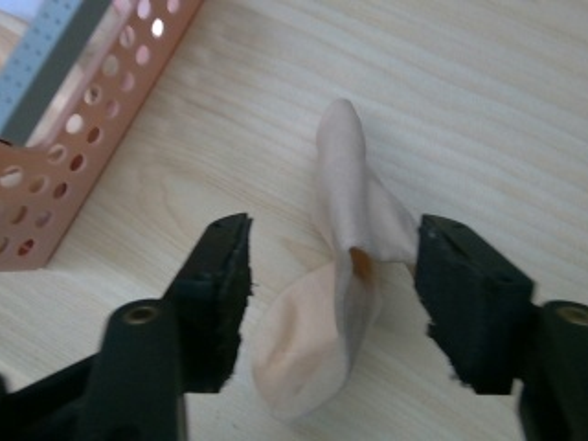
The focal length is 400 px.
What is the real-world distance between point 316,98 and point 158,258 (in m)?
0.114

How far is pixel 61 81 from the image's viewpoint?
0.137 meters

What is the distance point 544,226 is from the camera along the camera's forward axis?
0.610ft

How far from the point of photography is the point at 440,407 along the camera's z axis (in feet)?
0.590

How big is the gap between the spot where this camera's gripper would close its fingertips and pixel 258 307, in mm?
93

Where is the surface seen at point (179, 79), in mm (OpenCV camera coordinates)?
(-61, -75, 213)

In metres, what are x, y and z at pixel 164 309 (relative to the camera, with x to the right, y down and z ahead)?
(-0.022, 0.015, 0.070)

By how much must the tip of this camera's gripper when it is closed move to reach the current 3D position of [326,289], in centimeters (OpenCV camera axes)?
(0.5, 2.6, 7.9)

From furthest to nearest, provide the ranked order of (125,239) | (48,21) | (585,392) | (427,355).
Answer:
(125,239) → (427,355) → (48,21) → (585,392)

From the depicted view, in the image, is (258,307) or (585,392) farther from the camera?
(258,307)

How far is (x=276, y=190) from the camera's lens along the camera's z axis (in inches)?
7.87

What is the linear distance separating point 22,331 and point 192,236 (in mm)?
99

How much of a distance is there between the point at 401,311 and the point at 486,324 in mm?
121

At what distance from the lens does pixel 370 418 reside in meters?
0.182

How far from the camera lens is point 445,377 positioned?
181 mm

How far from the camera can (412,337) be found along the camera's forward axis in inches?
7.28

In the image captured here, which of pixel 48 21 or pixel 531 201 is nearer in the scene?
pixel 48 21

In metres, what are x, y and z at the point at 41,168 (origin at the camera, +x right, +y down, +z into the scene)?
(-0.105, -0.022, 0.166)

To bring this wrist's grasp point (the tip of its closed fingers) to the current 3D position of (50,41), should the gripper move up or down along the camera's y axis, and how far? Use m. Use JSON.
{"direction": "up", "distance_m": 0.064}

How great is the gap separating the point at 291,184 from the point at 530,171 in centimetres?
11.5

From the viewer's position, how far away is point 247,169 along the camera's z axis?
0.203 metres

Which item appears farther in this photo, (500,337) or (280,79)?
(280,79)

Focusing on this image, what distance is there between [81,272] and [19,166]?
2.68 inches

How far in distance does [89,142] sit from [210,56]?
7.7 cm

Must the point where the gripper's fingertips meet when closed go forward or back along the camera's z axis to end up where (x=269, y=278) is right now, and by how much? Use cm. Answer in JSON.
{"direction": "forward", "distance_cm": 8.2}

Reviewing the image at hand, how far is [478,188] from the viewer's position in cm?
19.1

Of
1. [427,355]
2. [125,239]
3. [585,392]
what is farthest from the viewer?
[125,239]
